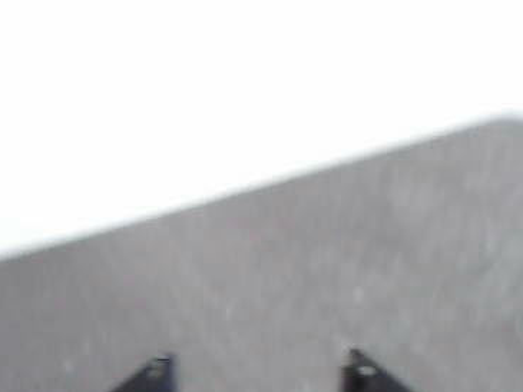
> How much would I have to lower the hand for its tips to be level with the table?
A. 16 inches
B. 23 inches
A
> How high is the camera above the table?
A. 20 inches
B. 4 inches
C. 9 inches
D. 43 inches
A
